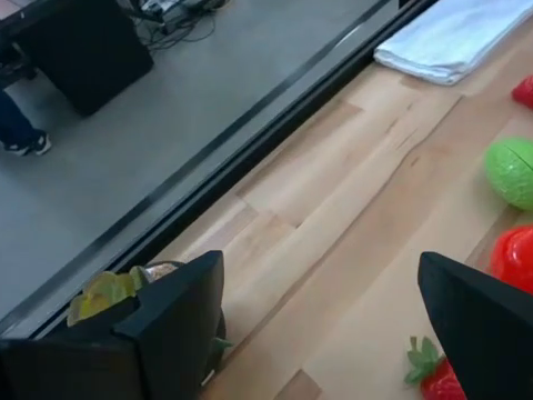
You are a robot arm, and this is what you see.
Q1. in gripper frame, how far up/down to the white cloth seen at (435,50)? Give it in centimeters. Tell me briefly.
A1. Go 8.1 centimeters up.

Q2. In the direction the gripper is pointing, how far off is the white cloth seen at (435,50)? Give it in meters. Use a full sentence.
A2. The approach-axis offset between the TCP and the white cloth seen at (435,50) is 0.364 meters.

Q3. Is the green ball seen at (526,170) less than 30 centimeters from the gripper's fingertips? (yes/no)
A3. yes

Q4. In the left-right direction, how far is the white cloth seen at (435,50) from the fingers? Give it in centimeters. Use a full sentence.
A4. Relative to the jaws, the side-to-side position of the white cloth seen at (435,50) is 16.2 centimeters to the right.

